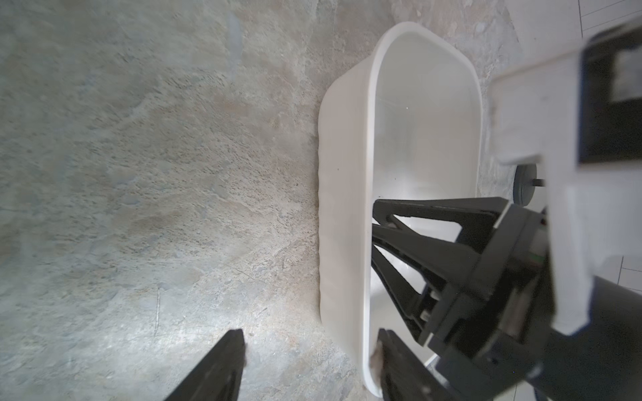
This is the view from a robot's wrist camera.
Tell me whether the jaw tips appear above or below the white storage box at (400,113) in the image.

Below

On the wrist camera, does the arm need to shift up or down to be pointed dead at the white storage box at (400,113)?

Up

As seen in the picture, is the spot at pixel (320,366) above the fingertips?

No

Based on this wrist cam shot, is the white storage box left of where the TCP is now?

No

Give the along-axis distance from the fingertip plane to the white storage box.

7.0 in

